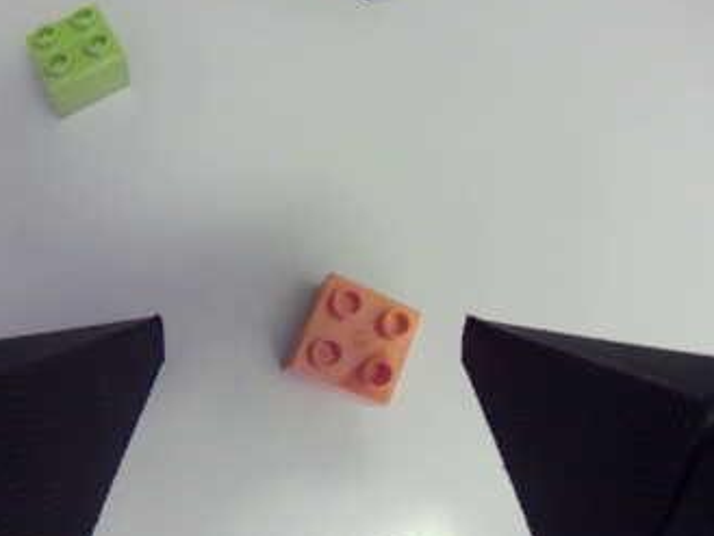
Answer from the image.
**If the photo were flipped horizontally, which side would the green brick at (74,50) be on, left or right?
A) right
B) left**
A

**If you sort the orange brick at (361,324) and the green brick at (74,50) by negative x ascending, which is at index 0, the green brick at (74,50) or the orange brick at (361,324)?
A) the green brick
B) the orange brick**
B

**If you slide a card upward over the picture from the bottom, which of the green brick at (74,50) or the orange brick at (361,324) disappears sooner?
A) the orange brick
B) the green brick**
A

